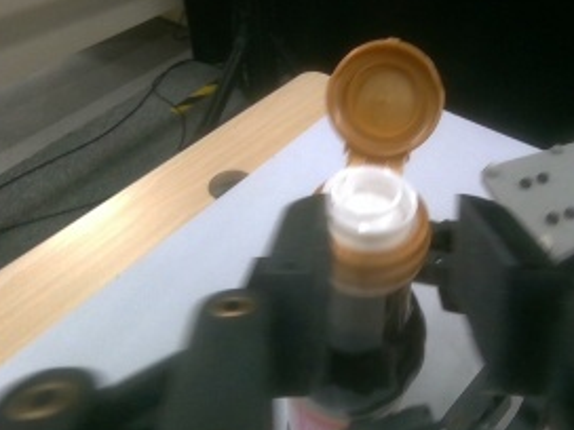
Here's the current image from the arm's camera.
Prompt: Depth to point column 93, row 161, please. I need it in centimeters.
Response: 156.5

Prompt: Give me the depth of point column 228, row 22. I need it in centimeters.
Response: 166.1

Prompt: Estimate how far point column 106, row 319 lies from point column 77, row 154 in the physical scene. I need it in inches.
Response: 52.9

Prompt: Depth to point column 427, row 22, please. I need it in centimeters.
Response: 91.0

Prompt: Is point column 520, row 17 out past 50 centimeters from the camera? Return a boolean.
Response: True

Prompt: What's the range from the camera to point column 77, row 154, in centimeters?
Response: 158.5

